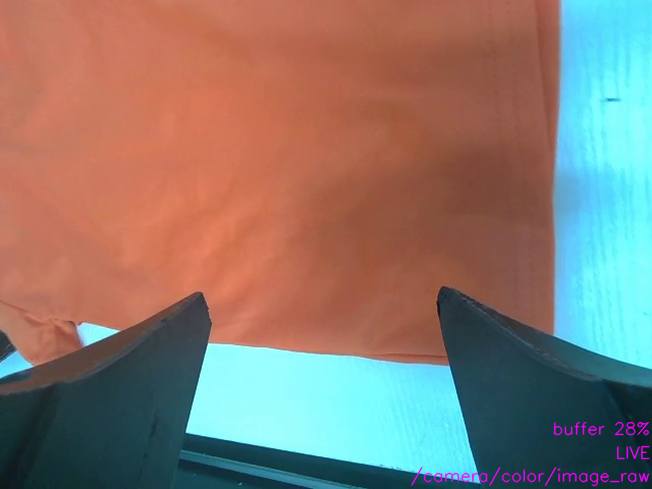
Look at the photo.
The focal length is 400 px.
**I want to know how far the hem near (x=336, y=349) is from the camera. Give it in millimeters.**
Maybe 228 millimeters.

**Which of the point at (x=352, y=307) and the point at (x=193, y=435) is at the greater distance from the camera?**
The point at (x=193, y=435), by depth.

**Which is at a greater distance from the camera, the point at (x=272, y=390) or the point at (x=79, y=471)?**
The point at (x=272, y=390) is the farther one.

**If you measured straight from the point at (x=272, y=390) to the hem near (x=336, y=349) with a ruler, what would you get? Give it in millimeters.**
The distance is about 64 millimeters.

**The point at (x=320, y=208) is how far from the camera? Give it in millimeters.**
Somewhere near 205 millimeters.

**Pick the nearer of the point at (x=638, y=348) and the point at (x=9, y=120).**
The point at (x=638, y=348), by the look of it.

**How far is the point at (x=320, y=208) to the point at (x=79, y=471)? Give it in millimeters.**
Straight line: 152 millimeters.

